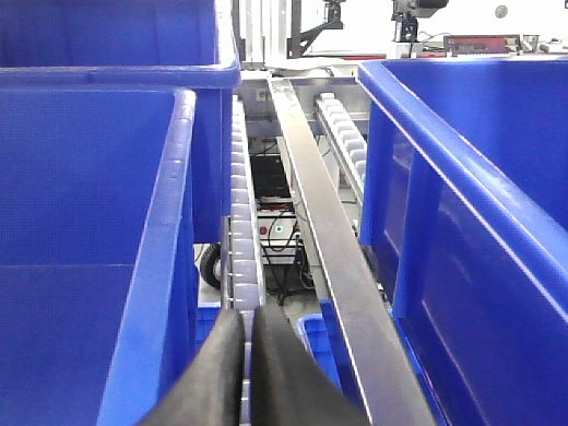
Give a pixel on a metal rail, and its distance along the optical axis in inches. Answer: [329, 255], 16 in
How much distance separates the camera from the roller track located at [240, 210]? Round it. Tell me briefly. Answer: The camera is 23 in from the roller track located at [240, 210].
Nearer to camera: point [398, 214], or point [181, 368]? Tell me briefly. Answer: That's point [181, 368].
